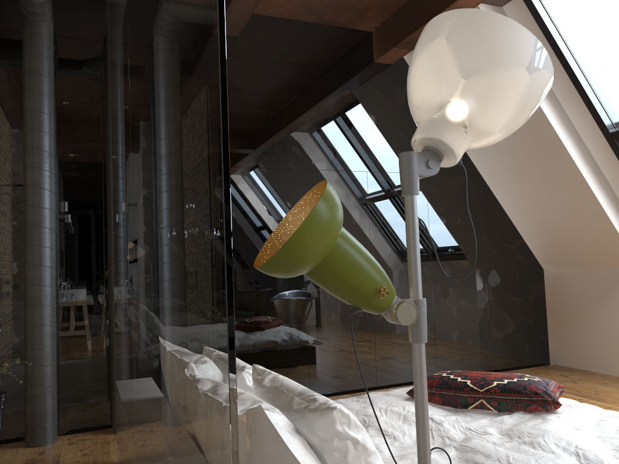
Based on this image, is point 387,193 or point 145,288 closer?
point 145,288

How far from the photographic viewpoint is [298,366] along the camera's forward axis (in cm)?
462

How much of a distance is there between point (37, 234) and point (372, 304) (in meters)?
3.43

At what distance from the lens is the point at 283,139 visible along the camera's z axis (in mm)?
4721

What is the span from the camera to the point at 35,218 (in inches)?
145

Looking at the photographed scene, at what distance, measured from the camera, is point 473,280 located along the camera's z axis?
5.40 m

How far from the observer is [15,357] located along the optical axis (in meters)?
3.80

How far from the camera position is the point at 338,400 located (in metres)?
2.89

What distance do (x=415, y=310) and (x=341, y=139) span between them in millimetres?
4179

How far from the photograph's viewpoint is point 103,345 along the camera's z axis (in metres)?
4.03

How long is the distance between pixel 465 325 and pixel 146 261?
4.38 m

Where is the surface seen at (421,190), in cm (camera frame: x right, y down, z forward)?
(109, -40, 524)

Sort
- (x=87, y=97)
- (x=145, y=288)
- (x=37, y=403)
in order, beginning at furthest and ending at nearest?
1. (x=87, y=97)
2. (x=37, y=403)
3. (x=145, y=288)

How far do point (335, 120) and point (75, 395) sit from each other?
3.13m

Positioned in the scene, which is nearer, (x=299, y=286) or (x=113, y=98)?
(x=113, y=98)

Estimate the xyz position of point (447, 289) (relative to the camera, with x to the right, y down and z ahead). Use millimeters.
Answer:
(1358, 562, 5272)

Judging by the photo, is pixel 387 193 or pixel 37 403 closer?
pixel 37 403

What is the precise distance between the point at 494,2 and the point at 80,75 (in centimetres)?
330

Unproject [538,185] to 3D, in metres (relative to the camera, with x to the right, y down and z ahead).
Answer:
(2.15, -0.44, 5.03)

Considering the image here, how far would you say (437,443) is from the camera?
2286 mm

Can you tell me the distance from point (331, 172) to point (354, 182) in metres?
0.25

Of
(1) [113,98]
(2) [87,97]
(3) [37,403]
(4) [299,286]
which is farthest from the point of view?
(4) [299,286]

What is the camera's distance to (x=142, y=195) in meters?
1.59
